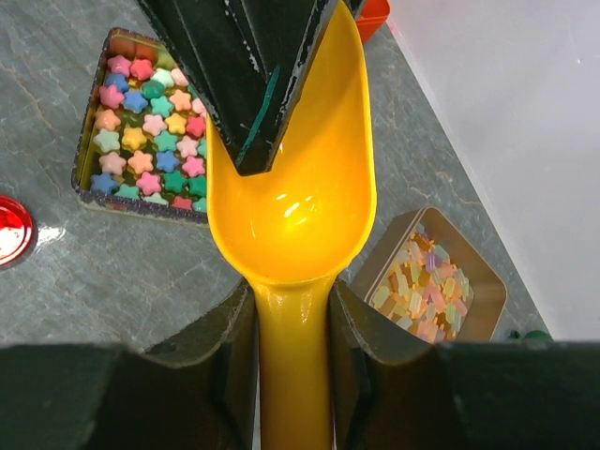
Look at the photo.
(1) Which lies at a shorter distance from the camera: the spot at (22,249) or the spot at (442,138)? Use a full sentence.
Solution: Between the spot at (22,249) and the spot at (442,138), the one that comes first in depth is the spot at (22,249).
(2) distance the spot at (22,249) and the spot at (442,138)
A rough figure will do. Use a full sentence.
Solution: From the spot at (22,249) to the spot at (442,138) it is 584mm.
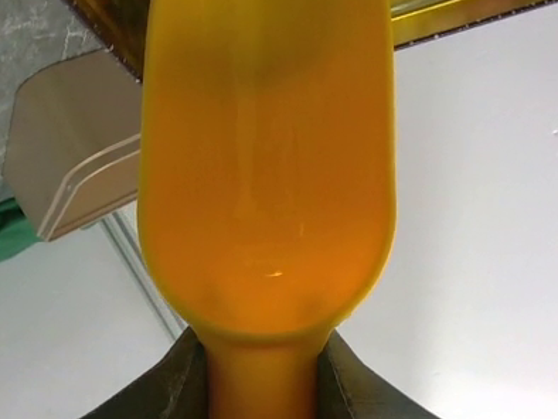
(3) Which lies at a shorter distance from the camera: the spot at (285,401) or the spot at (125,353)? Use a full sentence.
Solution: Between the spot at (285,401) and the spot at (125,353), the one that comes first in depth is the spot at (285,401).
(4) distance the spot at (125,283) and the spot at (177,333)
A rough figure will do. Use a full sentence.
Solution: From the spot at (125,283) to the spot at (177,333) it is 110mm.
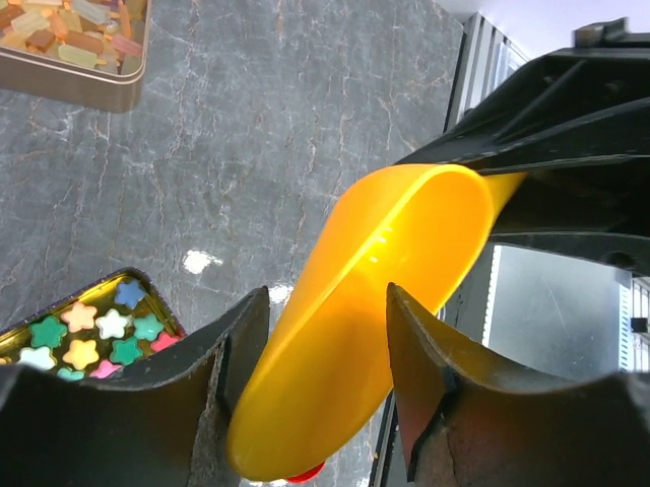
(5) Which lies at a shorter distance from the camera: the spot at (14,241) or the spot at (301,206)? Use a full sentence.
Solution: Between the spot at (14,241) and the spot at (301,206), the one that comes first in depth is the spot at (14,241).
(6) distance the spot at (508,113) and the spot at (267,111)
A rough figure will do. Use a full sentence.
Solution: From the spot at (508,113) to the spot at (267,111) it is 330mm.
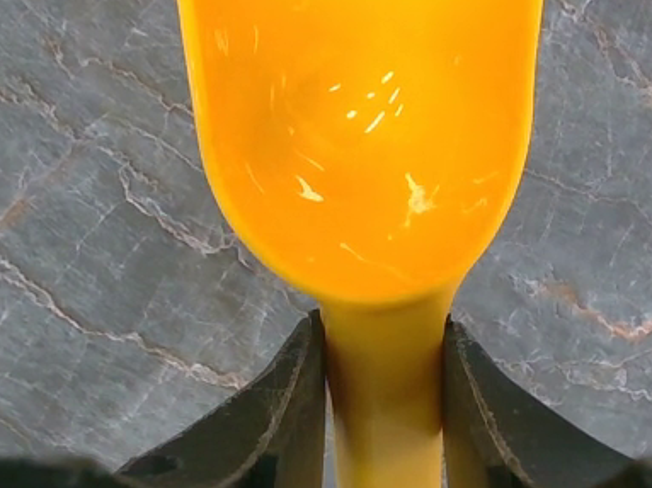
(7) Which lies at a shorter distance from the camera: the spot at (171,4) or the spot at (177,466)? Use a full sentence.
Solution: Between the spot at (171,4) and the spot at (177,466), the one that comes first in depth is the spot at (177,466).
(8) distance the spot at (171,4) and the spot at (560,335)
A rough figure will do. Use a full sentence.
Solution: From the spot at (171,4) to the spot at (560,335) it is 209mm.
